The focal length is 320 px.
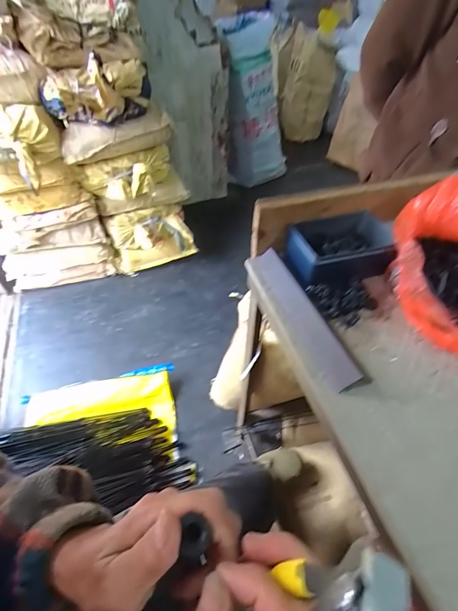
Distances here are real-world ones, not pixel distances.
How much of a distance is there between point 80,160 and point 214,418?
1167 mm

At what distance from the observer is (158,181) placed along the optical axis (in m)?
1.562

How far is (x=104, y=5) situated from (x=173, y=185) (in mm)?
651

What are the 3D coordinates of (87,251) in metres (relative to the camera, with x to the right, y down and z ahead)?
(-0.691, -0.264, 1.562)

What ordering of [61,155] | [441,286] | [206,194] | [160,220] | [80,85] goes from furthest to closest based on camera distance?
[206,194] > [160,220] > [61,155] > [80,85] > [441,286]

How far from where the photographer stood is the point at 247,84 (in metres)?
1.851

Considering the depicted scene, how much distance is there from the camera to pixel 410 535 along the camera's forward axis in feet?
0.946

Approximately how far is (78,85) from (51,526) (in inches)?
53.54

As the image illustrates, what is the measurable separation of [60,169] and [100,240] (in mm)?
346

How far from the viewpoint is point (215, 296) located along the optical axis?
5.339 feet

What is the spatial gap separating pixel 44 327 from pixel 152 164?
90.8 cm

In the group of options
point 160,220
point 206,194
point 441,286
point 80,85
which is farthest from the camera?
point 206,194

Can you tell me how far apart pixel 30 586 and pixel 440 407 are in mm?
409

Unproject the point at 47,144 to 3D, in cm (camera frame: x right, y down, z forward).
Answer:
(-69.1, -61.6, 122.5)

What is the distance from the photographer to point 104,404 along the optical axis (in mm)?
1189

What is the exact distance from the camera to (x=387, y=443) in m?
0.339

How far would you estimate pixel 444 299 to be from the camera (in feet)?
1.502

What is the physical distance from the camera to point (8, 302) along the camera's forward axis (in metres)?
1.656

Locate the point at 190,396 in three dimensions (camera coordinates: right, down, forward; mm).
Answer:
(-152, 355, 1254)

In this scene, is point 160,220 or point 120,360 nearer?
point 120,360

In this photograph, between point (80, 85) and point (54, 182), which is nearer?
point (80, 85)

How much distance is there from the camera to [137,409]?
1187 mm

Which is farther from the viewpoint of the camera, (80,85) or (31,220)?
(31,220)
